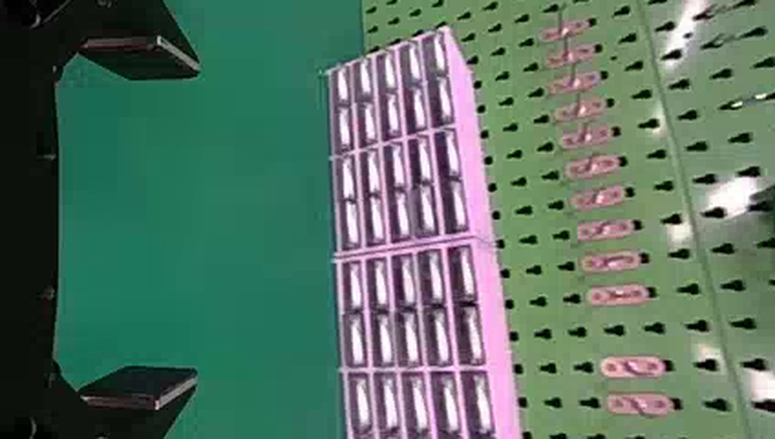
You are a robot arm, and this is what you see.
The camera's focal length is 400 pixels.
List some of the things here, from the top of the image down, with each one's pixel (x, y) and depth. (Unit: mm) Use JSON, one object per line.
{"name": "silver metallic part", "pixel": [446, 110], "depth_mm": 568}
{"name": "silver metallic part", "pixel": [457, 192], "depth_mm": 544}
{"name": "silver metallic part", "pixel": [426, 196], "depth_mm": 555}
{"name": "silver metallic part", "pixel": [351, 213], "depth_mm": 612}
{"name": "silver metallic part", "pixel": [377, 225], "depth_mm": 592}
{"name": "silver metallic part", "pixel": [434, 260], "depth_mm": 540}
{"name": "silver metallic part", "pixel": [379, 267], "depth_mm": 577}
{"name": "green metal pegboard", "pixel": [636, 269], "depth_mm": 570}
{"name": "silver metallic part", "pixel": [406, 269], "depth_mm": 555}
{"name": "silver metallic part", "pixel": [353, 271], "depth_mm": 594}
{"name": "silver metallic part", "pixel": [439, 319], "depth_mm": 525}
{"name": "silver metallic part", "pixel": [472, 321], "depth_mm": 513}
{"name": "silver metallic part", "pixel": [382, 322], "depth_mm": 558}
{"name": "silver metallic part", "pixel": [410, 322], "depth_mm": 542}
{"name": "silver metallic part", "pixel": [355, 324], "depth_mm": 572}
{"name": "pink compartment organizer", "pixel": [424, 350], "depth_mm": 528}
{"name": "silver metallic part", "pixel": [483, 405], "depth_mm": 494}
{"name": "silver metallic part", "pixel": [448, 406], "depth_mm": 508}
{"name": "silver metallic part", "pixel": [362, 408], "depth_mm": 554}

